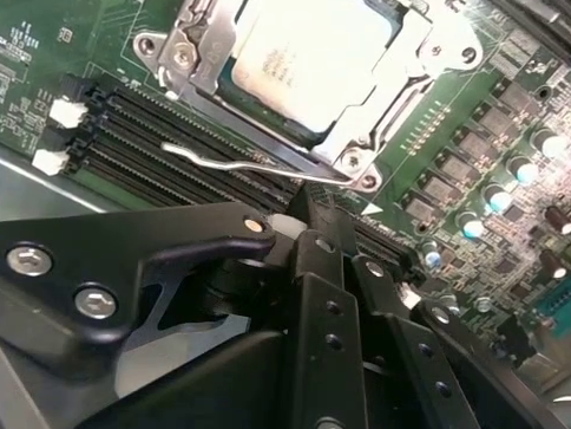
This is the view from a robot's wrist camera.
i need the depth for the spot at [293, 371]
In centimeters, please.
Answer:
roughly 7.1 cm
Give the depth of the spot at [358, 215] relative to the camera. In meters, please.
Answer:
roughly 0.192 m
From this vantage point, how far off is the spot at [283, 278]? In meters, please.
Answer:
roughly 0.110 m
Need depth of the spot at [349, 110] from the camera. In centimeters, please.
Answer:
roughly 16.4 cm
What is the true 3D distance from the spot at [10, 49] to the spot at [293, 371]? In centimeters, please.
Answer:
roughly 15.6 cm
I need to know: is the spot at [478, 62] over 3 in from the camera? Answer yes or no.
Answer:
yes
